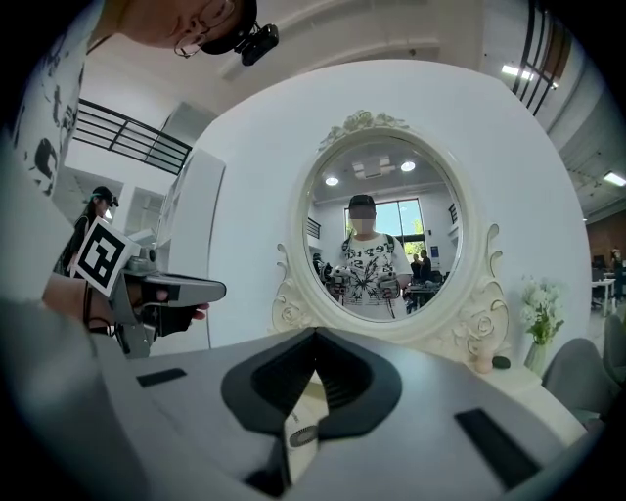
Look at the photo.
farther one between the point at [221, 309] and the point at [324, 162]:
the point at [221, 309]
real distance the point at [208, 343] to the point at [211, 210]:
90.8 cm
the point at [187, 303] camera distance:
12.9 cm
the point at [292, 127] depth estimate:
60.2 cm
greater camera distance (the point at [211, 210], the point at [323, 296]):
the point at [211, 210]
measured depth of the point at [208, 343]:
77.1 cm
Euclidean the point at [187, 303]–the point at [323, 296]:
32.5 cm
